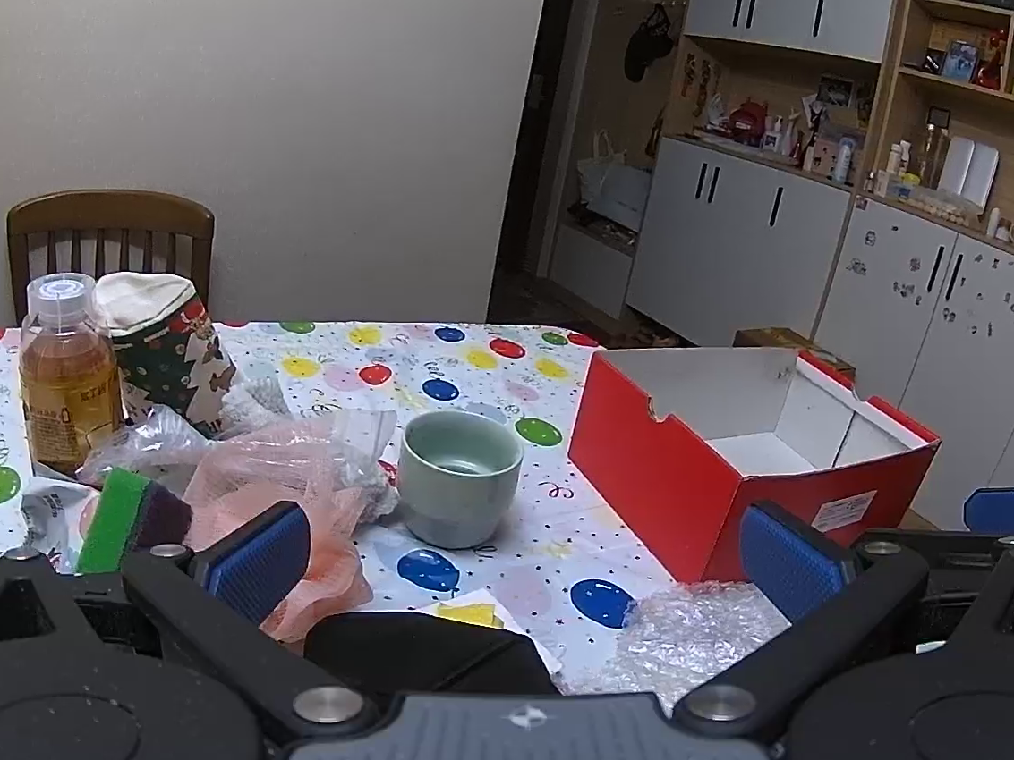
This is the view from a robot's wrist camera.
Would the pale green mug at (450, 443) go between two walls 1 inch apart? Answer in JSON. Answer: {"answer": false}
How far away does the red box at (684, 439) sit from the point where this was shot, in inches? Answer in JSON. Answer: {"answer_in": 18.8}
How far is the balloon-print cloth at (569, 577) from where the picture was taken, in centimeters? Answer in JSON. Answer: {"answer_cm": 46.8}
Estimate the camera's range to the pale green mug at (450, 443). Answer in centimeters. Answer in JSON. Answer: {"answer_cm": 51.2}
